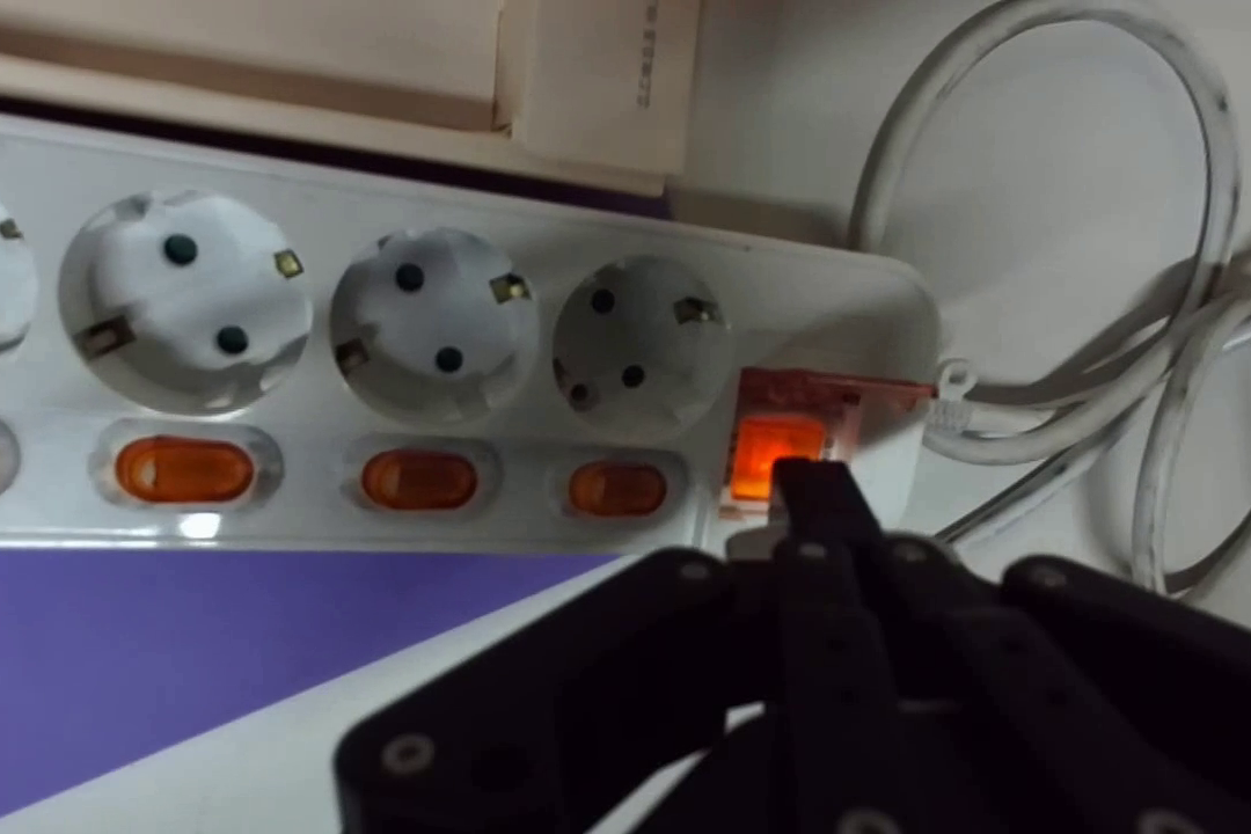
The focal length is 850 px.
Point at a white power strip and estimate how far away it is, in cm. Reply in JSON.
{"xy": [792, 305], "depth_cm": 18.7}
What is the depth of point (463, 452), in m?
0.17
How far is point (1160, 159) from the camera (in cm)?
26.7
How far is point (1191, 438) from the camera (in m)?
0.30
